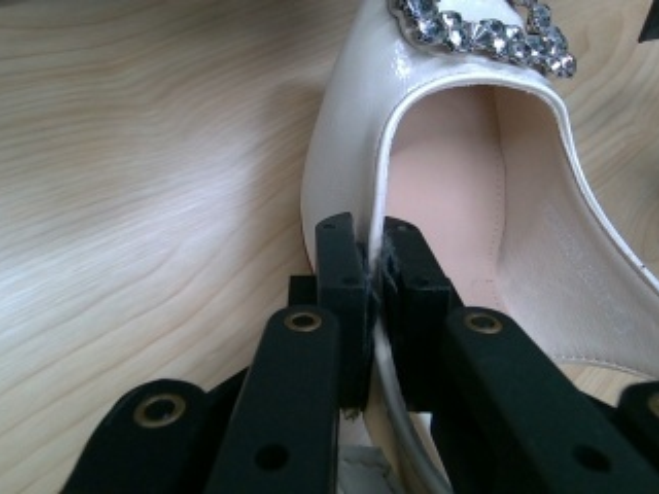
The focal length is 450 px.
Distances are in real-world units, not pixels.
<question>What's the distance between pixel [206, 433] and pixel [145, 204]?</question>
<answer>Approx. 103 millimeters.</answer>
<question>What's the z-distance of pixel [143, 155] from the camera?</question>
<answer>Approx. 146 millimeters.</answer>
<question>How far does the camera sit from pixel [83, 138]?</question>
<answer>Approx. 139 millimeters.</answer>
